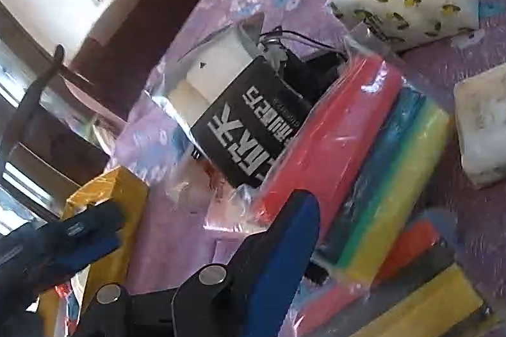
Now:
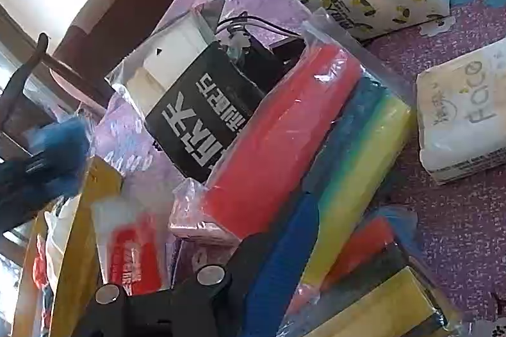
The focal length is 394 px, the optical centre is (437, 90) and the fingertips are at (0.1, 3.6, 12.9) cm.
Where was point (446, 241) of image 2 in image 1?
[486, 240]
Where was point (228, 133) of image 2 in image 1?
[276, 143]
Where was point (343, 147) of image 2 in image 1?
[389, 153]
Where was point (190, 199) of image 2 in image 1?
[246, 205]
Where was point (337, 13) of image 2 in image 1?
[372, 27]
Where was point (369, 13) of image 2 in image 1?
[402, 27]
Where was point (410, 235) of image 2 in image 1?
[452, 235]
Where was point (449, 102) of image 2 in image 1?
[487, 110]
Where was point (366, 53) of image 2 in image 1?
[405, 65]
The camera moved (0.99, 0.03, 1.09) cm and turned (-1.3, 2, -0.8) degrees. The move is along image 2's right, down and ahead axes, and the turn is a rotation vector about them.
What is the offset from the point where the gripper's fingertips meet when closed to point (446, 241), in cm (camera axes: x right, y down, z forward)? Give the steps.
In image 1: (486, 240)
Lens distortion: too large to triangulate
Depth by eye ≈ 13.4 cm
Right of the camera ≈ 0.3 cm
Down from the camera ≈ 5.4 cm
From the fingertips = (right, down, depth) − fingertips = (0.3, 5.4, 13.4) − (0.1, 3.6, 12.9) = (0.2, 1.8, 0.5) cm
Would closing now pinch that exact spot? no
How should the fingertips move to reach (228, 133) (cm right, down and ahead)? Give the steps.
In image 1: (276, 143)
Lens distortion: too large to triangulate
Depth by eye ≈ 13.6 cm
Right of the camera ≈ -8.0 cm
Down from the camera ≈ 1.6 cm
From the fingertips = (right, down, depth) − fingertips = (-8.0, 1.6, 13.6) − (0.1, 3.6, 12.9) = (-8.1, -2.0, 0.7) cm
Would closing now pinch that exact spot? no
